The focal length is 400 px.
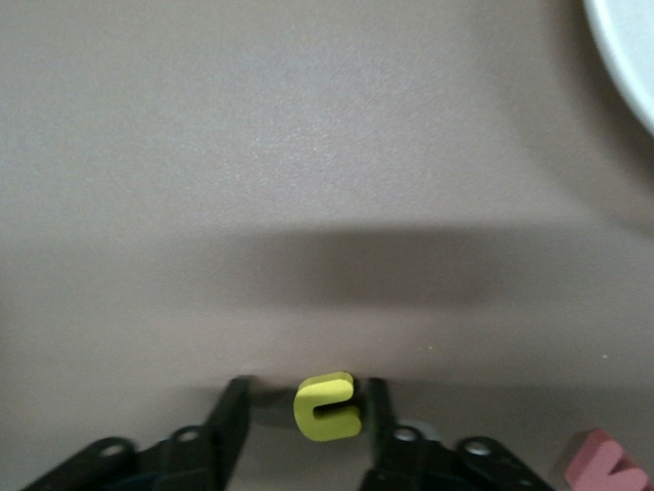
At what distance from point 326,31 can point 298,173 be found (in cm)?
5.0

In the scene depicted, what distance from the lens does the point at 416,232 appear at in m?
0.145

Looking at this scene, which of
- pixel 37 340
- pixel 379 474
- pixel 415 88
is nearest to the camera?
pixel 379 474

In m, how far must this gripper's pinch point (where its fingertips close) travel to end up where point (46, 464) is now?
0.115

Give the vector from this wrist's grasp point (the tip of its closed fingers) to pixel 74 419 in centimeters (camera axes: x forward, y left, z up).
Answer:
(0.1, 9.7, -0.9)

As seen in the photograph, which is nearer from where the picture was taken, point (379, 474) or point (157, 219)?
point (379, 474)

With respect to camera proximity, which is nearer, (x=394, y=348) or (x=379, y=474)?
(x=379, y=474)

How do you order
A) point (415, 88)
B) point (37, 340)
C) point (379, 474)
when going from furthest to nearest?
point (37, 340), point (415, 88), point (379, 474)

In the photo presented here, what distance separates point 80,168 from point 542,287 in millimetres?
180

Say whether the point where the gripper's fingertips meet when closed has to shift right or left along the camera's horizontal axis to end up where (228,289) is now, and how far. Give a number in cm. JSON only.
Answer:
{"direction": "left", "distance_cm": 2.9}

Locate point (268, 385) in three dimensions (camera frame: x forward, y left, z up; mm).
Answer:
(157, 25, -54)

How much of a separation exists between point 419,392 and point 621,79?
0.123 metres

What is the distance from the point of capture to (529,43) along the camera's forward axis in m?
0.135

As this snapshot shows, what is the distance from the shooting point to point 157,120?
0.147m

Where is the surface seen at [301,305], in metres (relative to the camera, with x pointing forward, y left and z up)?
(0.152, 0.011, -0.021)

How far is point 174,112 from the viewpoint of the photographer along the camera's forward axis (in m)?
0.146

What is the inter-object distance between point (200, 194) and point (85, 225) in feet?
0.160

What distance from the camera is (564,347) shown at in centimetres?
14.7

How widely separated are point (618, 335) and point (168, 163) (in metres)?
0.179

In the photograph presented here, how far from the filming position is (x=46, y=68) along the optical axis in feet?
0.483

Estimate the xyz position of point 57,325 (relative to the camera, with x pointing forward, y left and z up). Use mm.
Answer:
(160, 111, -31)

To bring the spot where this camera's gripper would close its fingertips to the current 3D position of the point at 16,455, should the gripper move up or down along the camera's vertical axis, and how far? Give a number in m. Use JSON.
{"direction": "down", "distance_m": 0.026}

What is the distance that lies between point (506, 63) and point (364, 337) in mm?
110

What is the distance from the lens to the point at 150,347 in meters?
0.158

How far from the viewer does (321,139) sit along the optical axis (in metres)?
0.144

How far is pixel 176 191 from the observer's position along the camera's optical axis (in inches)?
5.89
